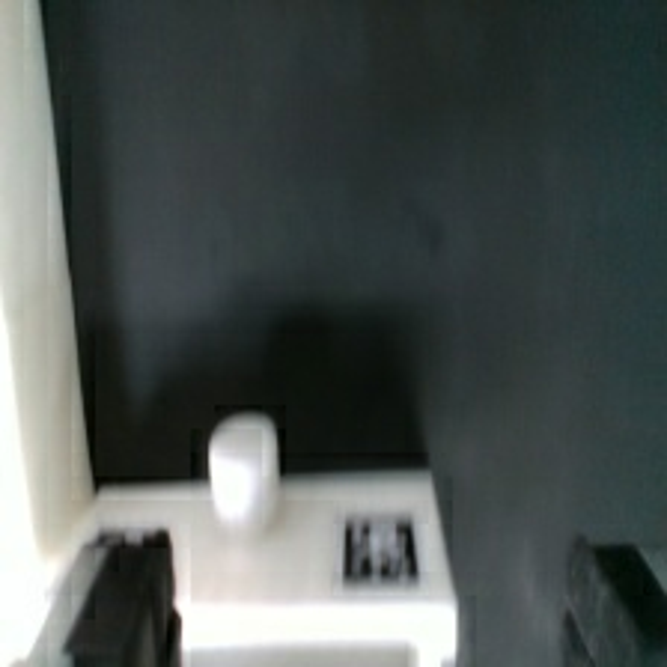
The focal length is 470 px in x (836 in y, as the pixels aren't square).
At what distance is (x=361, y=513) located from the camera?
0.142 meters

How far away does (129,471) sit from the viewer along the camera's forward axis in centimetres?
15.9

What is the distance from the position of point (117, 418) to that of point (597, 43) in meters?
0.160

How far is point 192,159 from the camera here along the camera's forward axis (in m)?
0.142

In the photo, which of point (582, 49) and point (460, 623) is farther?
point (460, 623)

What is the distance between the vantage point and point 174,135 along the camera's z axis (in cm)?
14.1

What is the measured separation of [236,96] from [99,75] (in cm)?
4.1

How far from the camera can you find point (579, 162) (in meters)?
0.137

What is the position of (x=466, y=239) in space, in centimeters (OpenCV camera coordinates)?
(3.9, -1.5, 14.2)

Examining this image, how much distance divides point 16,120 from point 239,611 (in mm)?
96

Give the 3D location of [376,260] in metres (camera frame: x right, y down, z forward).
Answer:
(0.012, -0.012, 0.145)

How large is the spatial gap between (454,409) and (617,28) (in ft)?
0.251

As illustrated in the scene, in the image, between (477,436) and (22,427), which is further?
(477,436)

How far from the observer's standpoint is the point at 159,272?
14.8 cm

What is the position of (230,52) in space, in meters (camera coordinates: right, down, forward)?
(-0.031, -0.045, 0.137)

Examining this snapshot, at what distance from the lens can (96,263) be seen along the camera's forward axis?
0.487 ft

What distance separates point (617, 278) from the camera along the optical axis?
14.2 cm

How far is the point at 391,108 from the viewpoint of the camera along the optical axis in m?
0.137

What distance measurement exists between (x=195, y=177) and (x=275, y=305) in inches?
1.28

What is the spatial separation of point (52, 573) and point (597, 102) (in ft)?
0.571
